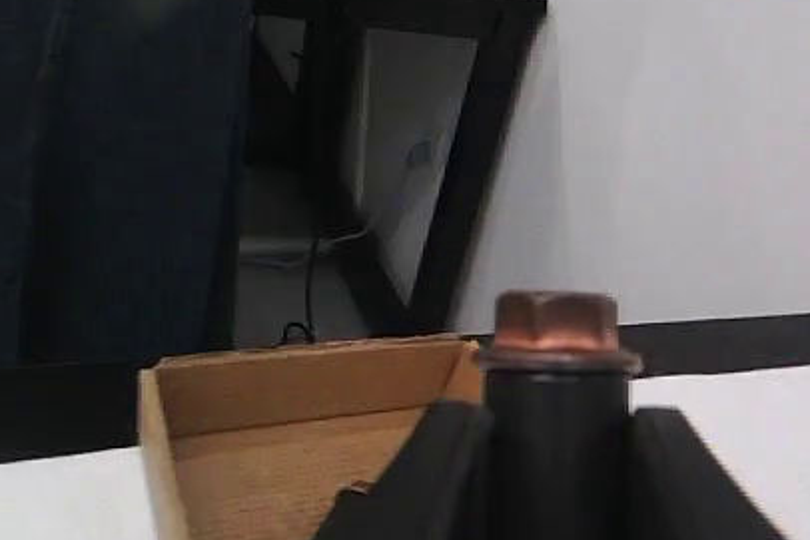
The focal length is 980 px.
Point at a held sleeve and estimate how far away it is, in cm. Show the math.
Location: (553, 515)
Edge pixels: (485, 526), (624, 528)
Size in the image = √((624 − 485)² + (528 − 526)²) = 139 px
Physical size ≈ 1.5 cm
Distance = focal length × physical size ÷ size in the image = 980 × 1.5 ÷ 139 = 10.6 cm
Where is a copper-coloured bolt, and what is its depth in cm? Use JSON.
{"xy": [561, 321], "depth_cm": 11.1}
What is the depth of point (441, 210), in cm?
149.9
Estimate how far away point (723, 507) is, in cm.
9.1
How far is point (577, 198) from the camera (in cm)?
127.6
